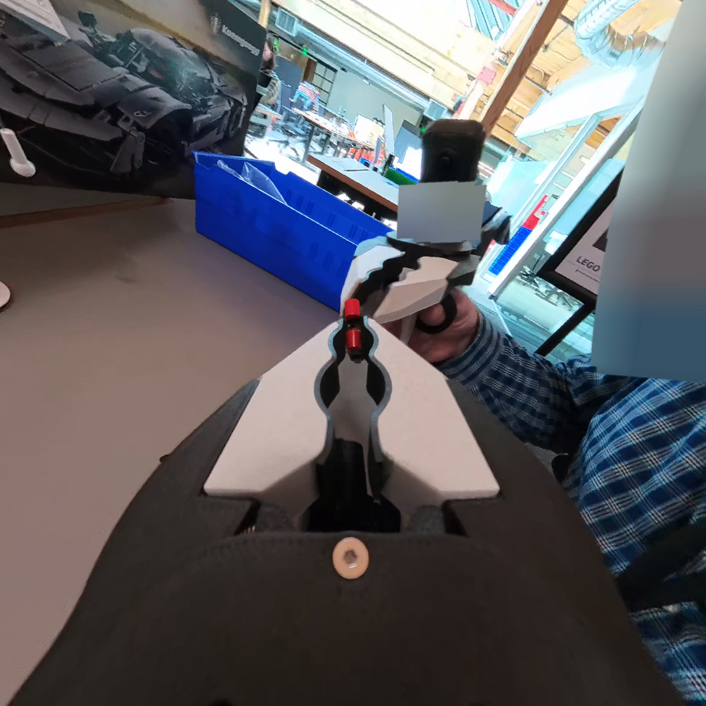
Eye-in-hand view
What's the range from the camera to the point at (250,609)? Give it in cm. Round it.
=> Relative to the camera, the point at (250,609) sits at a depth of 4 cm.
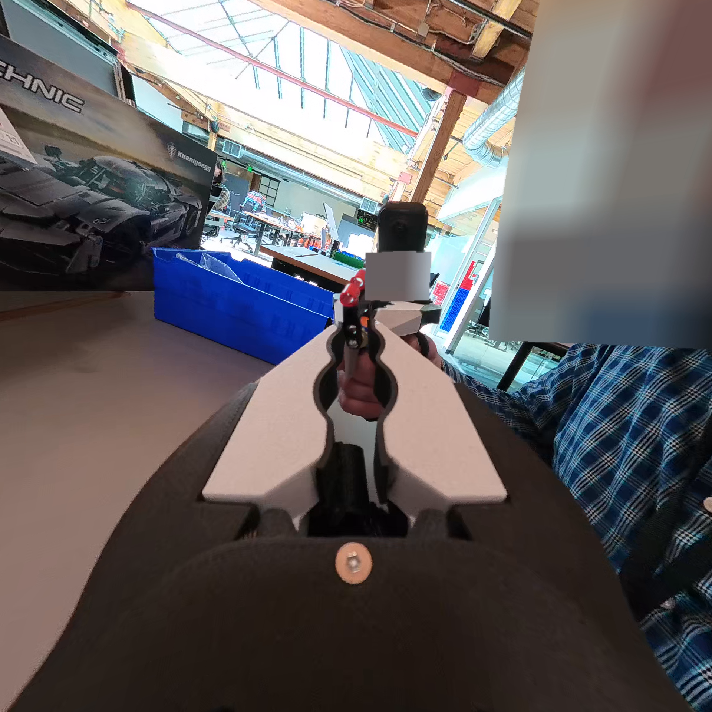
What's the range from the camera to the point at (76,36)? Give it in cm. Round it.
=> Relative to the camera, the point at (76,36) sits at a depth of 53 cm.
